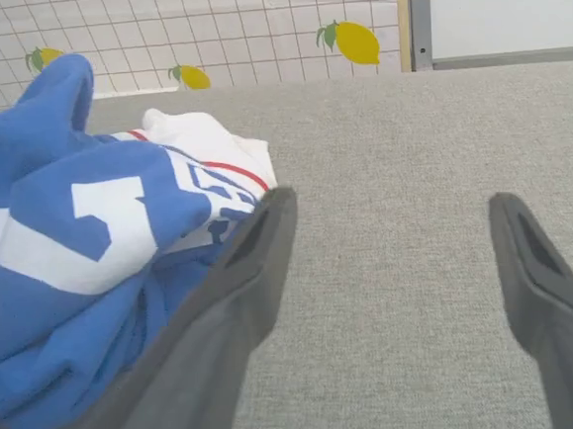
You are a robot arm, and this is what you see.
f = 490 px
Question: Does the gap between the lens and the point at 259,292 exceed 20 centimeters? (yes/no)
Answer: no

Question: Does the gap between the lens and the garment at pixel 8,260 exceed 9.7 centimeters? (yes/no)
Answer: yes

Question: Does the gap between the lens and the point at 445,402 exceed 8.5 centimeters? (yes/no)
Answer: yes

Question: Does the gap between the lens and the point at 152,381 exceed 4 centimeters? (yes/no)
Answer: yes

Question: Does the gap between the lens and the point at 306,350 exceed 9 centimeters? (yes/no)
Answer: yes

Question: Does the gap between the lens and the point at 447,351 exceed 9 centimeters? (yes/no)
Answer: yes

